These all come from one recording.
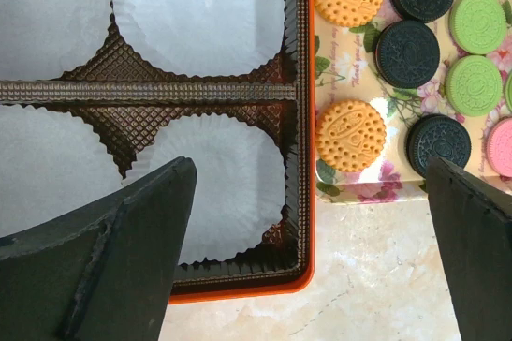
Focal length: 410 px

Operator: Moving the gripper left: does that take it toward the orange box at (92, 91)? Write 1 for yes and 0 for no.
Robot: 1
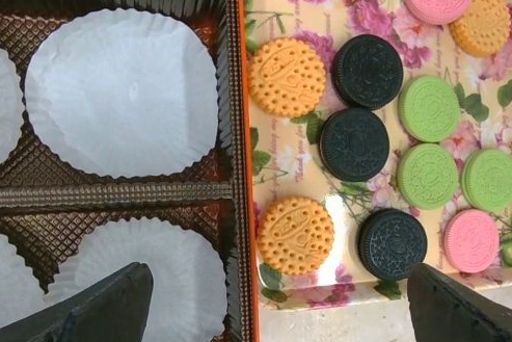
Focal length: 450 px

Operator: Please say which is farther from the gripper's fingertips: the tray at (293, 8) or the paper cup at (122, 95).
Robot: The tray
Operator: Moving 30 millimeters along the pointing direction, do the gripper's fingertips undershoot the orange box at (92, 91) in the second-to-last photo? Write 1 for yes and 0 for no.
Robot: 1
